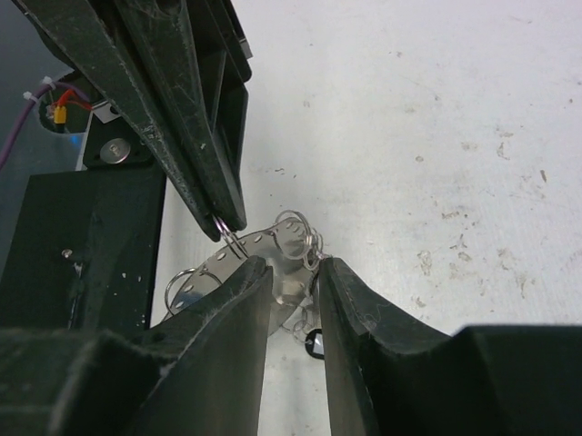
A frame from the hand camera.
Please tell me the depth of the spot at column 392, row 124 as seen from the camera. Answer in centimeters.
Looks like 38.3 cm.
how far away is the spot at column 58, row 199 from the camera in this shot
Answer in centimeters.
Approximately 37.8 cm.
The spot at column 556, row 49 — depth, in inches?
16.0 in, roughly.
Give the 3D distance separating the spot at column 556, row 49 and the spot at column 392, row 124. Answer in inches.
I get 8.1 in.
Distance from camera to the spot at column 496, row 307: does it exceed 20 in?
no
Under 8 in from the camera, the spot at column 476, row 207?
no
